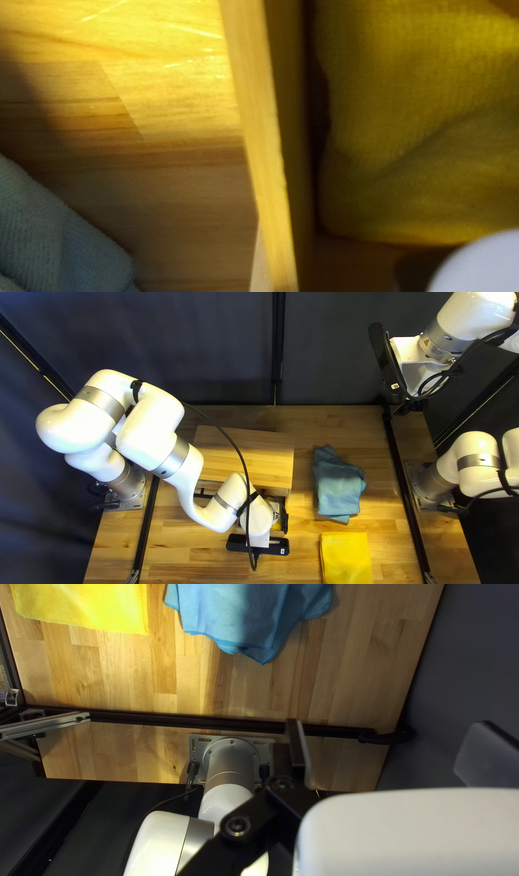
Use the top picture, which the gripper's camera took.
Q: The spot at (x=241, y=276) and the open drawer at (x=268, y=113): which one is nearer to the camera? Tell me briefly.
A: The open drawer at (x=268, y=113) sits closer.
Q: Need depth of the spot at (x=408, y=78) from the camera. Use mm. Tell me briefly.
A: It's roughly 145 millimetres from the lens.
Q: Give me the range from the camera to the yellow towel at (x=421, y=96). Use mm. Tell me briefly.
A: Maybe 148 millimetres.
Q: what depth is the spot at (x=341, y=10) at
Use mm. Tell me briefly.
A: The camera is 135 millimetres from the spot at (x=341, y=10).
Q: I want the depth gap: how far behind the spot at (x=475, y=114) is the spot at (x=317, y=203) (mm)? Tell me briefly.
A: By about 32 millimetres.
Q: How far is it from the spot at (x=408, y=78) over to the open drawer at (x=268, y=113) (mm)? Tell me briefly.
A: approx 57 millimetres
Q: What is the true 3D distance from the yellow towel at (x=421, y=96) to the spot at (x=278, y=168) (mm)? Tell me briefly.
A: That's roughly 54 millimetres.
Q: Determine the distance from the spot at (x=347, y=3) to the spot at (x=317, y=203). Use mm. Tell me briefly.
A: 71 millimetres or so.
